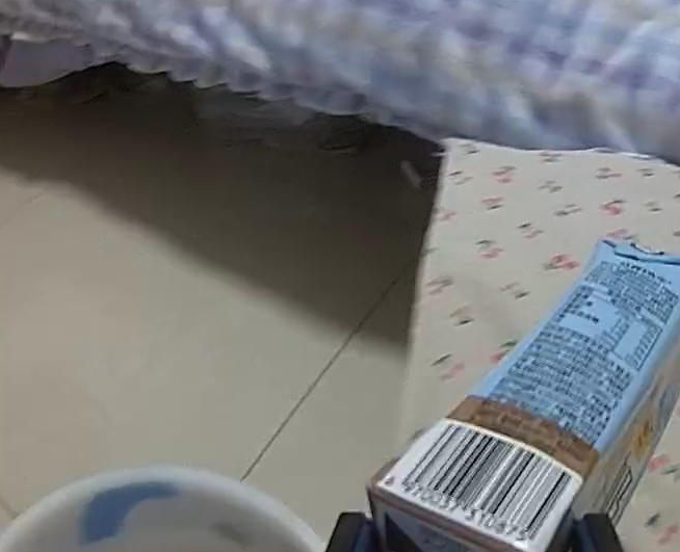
- Calculate the distance from the light blue milk carton at [548, 403] to the white trash bin at [7, 550].
- 23.9 cm
- how far the spot at pixel [178, 284] from the spot at pixel [364, 466]
- 33.8 cm
- At what distance from the camera does the white trash bin at [7, 550] appear?
- 23.3 cm
